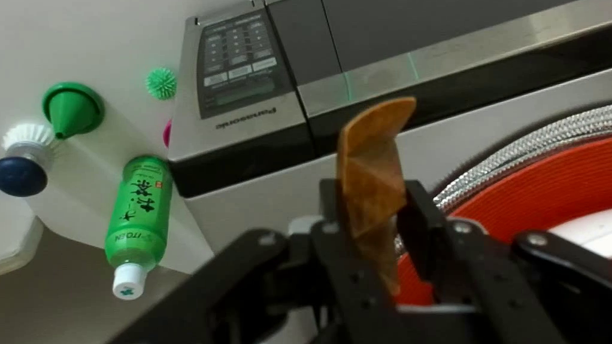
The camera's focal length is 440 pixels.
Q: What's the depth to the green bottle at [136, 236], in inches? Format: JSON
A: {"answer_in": 19.3}
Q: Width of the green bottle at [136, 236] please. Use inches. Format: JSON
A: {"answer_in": 2.6}
